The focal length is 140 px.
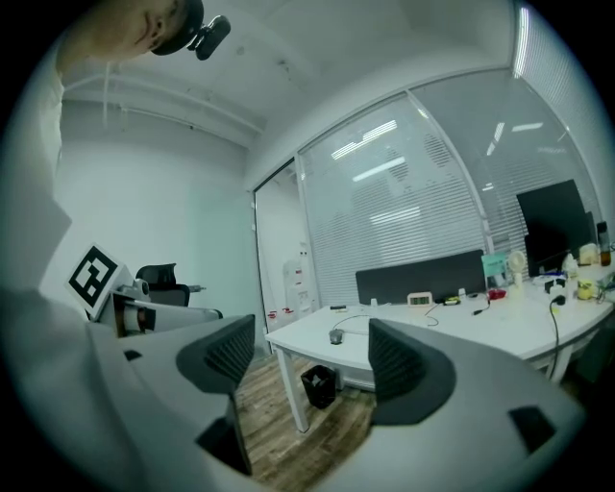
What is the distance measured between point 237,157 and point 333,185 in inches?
75.98

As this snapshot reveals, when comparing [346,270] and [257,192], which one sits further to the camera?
[257,192]

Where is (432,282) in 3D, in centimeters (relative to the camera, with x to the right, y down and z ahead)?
(70.9, 19.7, 66.6)

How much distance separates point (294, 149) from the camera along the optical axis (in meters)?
1.49

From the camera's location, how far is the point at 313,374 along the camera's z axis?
36.42 inches

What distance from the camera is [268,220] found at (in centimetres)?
248.4

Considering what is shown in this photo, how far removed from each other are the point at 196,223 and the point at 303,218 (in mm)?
1204

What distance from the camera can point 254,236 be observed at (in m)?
1.91

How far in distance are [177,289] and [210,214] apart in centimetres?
110.2

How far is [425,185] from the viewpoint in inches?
29.73

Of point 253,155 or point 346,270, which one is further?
point 253,155

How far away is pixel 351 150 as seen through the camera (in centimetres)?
110.9

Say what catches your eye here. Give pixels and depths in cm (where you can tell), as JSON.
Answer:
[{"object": "bin", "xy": [319, 387]}, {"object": "mouse", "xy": [335, 337], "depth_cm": 51.3}]

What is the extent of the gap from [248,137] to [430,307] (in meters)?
3.33

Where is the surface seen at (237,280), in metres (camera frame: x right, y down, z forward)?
(-0.841, 0.388, 1.603)

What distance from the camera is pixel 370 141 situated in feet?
3.28

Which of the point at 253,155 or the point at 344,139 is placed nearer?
the point at 344,139

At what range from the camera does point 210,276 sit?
1387 millimetres
